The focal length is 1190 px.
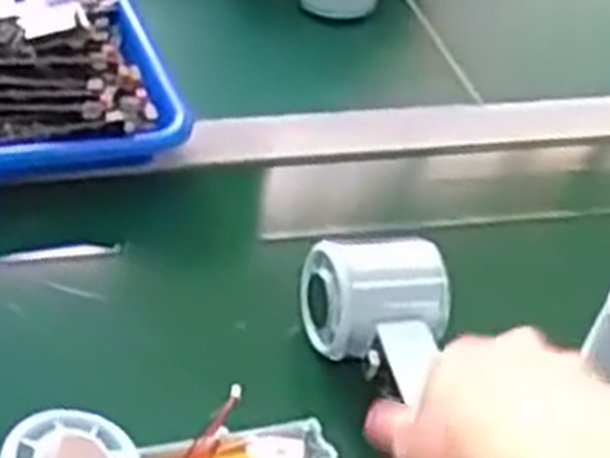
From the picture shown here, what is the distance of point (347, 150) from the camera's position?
74.9 centimetres

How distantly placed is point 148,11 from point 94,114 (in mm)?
206

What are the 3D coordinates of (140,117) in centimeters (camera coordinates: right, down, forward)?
(-9.8, -6.6, 71.0)

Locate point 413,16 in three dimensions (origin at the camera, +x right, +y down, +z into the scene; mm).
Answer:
(73, -150, 892)

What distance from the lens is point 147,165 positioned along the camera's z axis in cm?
71.8

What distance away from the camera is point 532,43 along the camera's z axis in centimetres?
92.2

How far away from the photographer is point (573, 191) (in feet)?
2.829

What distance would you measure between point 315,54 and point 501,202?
16.6 cm

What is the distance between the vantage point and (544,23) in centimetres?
94.2

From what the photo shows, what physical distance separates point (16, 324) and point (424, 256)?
213 mm

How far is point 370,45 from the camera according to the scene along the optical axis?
88.3cm

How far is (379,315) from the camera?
1.966 ft

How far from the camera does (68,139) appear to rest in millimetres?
675

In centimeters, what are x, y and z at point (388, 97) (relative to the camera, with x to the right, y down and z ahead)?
(5.5, -8.9, 86.0)

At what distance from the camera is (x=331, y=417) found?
0.612m
